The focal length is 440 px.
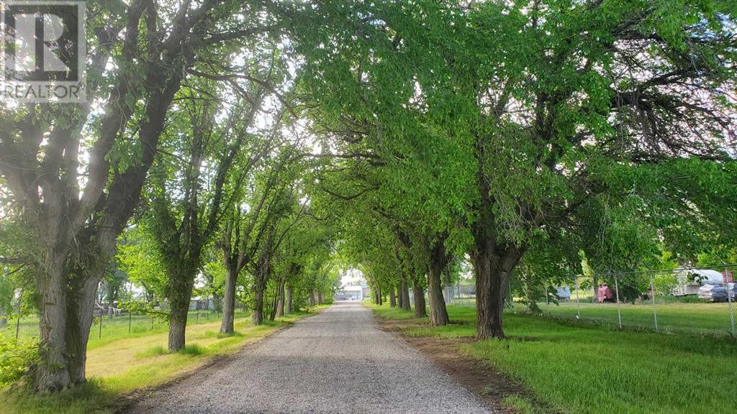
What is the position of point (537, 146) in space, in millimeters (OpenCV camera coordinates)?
(3695, -1331, 9531)

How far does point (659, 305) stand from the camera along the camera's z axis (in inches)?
601

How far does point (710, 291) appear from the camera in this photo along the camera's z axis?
17.8 meters

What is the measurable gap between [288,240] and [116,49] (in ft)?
69.5

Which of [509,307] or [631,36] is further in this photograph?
[509,307]

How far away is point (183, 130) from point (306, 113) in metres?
3.68

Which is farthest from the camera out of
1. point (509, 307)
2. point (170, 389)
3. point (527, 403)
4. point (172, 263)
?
point (509, 307)

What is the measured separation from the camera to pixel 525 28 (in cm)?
941

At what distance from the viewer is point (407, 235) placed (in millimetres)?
20672

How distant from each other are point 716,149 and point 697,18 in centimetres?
341

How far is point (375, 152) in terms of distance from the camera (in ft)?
35.5

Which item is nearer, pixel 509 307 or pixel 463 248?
pixel 463 248

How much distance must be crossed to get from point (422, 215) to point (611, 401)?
362 inches

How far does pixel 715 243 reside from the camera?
8.56 meters

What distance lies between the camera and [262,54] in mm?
9242

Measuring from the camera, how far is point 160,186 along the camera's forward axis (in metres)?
11.6

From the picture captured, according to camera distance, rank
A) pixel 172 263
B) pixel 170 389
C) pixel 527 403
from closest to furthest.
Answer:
pixel 527 403
pixel 170 389
pixel 172 263

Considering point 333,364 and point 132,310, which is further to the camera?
point 132,310

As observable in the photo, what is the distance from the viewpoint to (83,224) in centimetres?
760

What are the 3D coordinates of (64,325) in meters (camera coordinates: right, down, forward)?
(-5.02, 1.95, 7.18)

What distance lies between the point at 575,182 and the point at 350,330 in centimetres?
1371

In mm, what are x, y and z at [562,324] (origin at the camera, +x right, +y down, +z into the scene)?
(8395, 5093, 18844)

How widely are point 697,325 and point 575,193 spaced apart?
6864 millimetres
